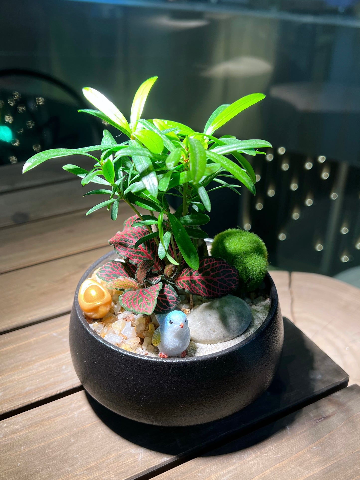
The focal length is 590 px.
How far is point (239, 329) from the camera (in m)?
0.448
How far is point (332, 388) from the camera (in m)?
0.498
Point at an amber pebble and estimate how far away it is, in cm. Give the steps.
Pixel: (94, 299)
Edges: (85, 280), (102, 317)
Span in the image = sqrt((102 - 85)**2 + (317 - 280)**2) = 41 px
Real span ~ 3.2 cm
Depth = focal length * real span / span in the image = 590 * 3.2 / 41 = 46.0 cm
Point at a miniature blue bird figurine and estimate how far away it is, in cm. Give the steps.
Pixel: (172, 334)
Edges: (169, 356), (175, 310)
Span in the image = sqrt((175 - 169)**2 + (356 - 310)**2) = 46 px
Real span ~ 3.4 cm
Depth = focal length * real span / span in the image = 590 * 3.4 / 46 = 43.6 cm
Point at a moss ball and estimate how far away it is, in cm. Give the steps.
Pixel: (243, 256)
Edges: (224, 231), (261, 281)
Span in the image = sqrt((261 - 224)**2 + (281 - 231)**2) = 62 px
Real span ~ 5.1 cm
Depth = focal length * real span / span in the image = 590 * 5.1 / 62 = 48.5 cm
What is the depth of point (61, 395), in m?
0.494
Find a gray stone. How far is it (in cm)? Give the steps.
Pixel: (219, 320)
Edges: (190, 330), (250, 309)
Span in the image = sqrt((250 - 190)**2 + (330 - 309)**2) = 64 px
Real span ~ 4.8 cm
Depth = focal length * real span / span in the image = 590 * 4.8 / 64 = 44.2 cm
